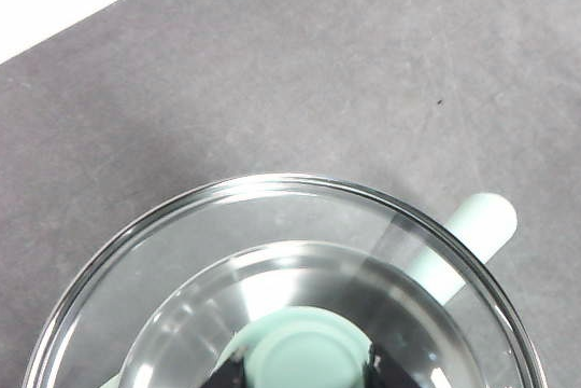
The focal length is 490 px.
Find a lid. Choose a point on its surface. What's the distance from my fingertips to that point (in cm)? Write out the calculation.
Where the fingertips would meet: at (311, 364), depth: about 12.3 cm
Lid: at (288, 267), depth: about 17.7 cm
Ahead = object depth - fingertip depth = 17.7 - 12.3 = 5.4 cm
Right of the fingertips: about -0.8 cm
Down from the fingertips: about -2.2 cm
Total distance = sqrt(ahead^2 + right^2 + down^2) = sqrt(5.4^2 + (-0.8)^2 + (-2.2)^2) = 5.9 cm
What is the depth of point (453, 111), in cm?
44.4
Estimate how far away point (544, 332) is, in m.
0.366
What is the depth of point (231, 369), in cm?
10.8
